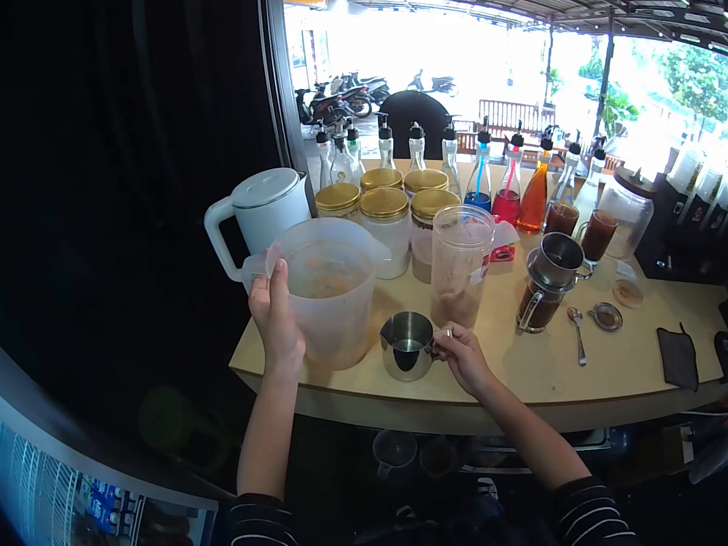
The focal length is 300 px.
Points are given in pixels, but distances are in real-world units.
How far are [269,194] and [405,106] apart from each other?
0.909 m

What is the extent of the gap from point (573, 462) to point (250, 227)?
62.6 centimetres

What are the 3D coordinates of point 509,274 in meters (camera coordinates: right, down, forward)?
(0.306, 0.002, 0.580)

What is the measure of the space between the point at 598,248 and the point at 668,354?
30.8 cm

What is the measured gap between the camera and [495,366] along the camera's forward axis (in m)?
0.452

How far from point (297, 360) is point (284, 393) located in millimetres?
43

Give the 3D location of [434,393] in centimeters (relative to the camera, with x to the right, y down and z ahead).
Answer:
(10.9, 19.4, 44.2)

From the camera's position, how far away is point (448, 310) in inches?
18.74

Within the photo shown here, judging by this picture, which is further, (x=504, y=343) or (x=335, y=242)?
(x=504, y=343)

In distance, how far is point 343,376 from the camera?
47.6cm

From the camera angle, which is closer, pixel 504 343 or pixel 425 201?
pixel 504 343

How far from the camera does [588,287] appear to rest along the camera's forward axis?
519 mm

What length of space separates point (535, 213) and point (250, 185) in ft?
2.104

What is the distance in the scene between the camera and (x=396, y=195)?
517 mm

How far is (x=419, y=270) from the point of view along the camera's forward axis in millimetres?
615

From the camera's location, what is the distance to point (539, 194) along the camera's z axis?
0.623m

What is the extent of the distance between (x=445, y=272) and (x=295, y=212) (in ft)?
0.917

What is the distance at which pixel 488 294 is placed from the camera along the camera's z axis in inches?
21.93

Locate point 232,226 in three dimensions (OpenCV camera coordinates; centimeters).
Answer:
(-24.2, -8.4, 50.6)

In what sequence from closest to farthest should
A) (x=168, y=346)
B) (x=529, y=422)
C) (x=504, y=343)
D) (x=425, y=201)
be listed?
(x=529, y=422), (x=504, y=343), (x=425, y=201), (x=168, y=346)

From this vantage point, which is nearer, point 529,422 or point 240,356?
point 529,422

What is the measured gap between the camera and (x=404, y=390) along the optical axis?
1.486 feet

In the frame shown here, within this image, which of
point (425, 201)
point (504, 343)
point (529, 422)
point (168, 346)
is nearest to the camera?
point (529, 422)
